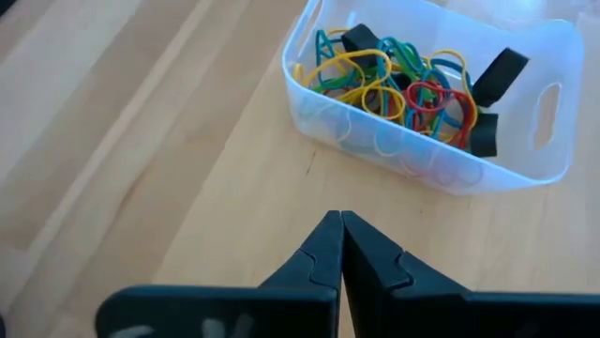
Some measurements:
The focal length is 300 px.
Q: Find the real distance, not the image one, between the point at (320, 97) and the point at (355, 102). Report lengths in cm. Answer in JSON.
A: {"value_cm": 7.7}
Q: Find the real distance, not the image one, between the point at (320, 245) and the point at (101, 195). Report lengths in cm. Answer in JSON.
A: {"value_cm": 22.8}
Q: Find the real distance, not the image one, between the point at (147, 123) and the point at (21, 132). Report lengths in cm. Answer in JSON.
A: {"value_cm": 9.9}
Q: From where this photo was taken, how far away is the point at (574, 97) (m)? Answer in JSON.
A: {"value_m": 0.208}
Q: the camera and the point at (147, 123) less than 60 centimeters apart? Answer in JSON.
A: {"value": true}
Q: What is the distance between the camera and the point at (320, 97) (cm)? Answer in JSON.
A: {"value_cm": 18.9}
